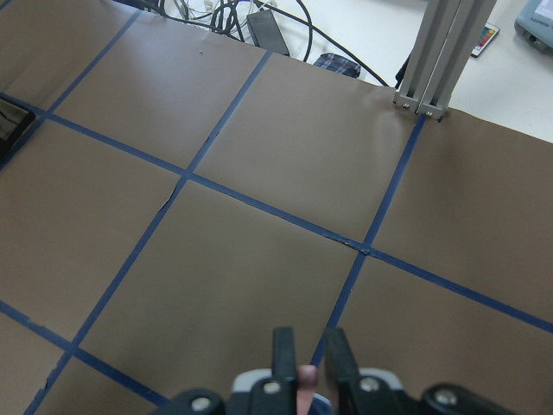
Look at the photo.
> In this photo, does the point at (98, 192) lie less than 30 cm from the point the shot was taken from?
no
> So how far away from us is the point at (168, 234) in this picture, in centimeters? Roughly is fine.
About 49 cm from the camera.
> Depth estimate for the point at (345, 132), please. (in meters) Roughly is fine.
Close to 0.54 m.
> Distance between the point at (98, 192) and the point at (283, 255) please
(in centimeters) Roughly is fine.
Looks like 25 cm.
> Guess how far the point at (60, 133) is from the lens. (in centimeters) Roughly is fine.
Around 56 cm.
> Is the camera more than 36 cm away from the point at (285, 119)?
yes
